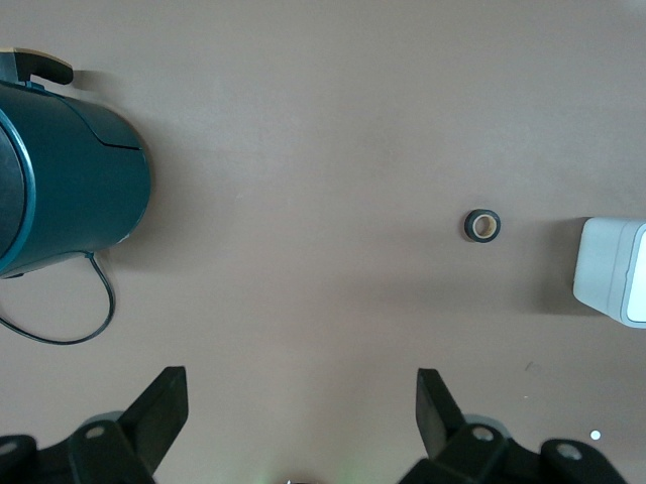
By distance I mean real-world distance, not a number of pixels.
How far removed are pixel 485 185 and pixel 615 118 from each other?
0.223 meters

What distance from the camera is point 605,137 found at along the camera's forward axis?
611mm

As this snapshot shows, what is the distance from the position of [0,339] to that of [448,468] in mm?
829

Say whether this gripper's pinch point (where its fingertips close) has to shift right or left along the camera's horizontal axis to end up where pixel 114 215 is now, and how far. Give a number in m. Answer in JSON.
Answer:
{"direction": "left", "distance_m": 0.275}

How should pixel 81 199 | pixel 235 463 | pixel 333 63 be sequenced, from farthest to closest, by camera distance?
pixel 235 463
pixel 333 63
pixel 81 199

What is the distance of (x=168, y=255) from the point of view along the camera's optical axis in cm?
64.0

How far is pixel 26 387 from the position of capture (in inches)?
26.75

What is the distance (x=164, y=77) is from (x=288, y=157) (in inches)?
8.82

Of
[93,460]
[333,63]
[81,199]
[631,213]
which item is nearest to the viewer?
[93,460]

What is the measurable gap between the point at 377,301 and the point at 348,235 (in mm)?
122

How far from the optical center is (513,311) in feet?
2.160

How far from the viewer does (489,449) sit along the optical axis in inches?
3.89

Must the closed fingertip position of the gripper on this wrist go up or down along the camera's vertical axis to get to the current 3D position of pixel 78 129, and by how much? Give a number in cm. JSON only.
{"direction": "up", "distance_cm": 19.8}

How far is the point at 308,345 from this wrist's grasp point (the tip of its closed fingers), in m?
0.514

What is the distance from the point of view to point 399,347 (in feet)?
2.193

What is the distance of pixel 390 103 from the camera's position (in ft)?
1.971

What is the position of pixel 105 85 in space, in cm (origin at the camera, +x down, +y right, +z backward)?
(-24.8, -33.9, -59.5)

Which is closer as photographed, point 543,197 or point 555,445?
point 555,445

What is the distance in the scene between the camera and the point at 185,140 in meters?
0.610

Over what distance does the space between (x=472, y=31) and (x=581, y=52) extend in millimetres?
170

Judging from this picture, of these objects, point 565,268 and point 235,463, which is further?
point 235,463

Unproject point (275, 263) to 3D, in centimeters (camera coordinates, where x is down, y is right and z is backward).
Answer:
(2.8, -8.4, -64.3)

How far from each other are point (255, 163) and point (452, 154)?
1.017 feet

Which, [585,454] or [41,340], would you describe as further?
[41,340]

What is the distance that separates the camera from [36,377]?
677mm

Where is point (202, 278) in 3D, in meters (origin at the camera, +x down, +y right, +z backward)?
(0.054, -0.205, -0.647)

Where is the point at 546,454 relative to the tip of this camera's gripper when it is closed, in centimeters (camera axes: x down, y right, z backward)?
(-1.0, 6.5, 6.8)
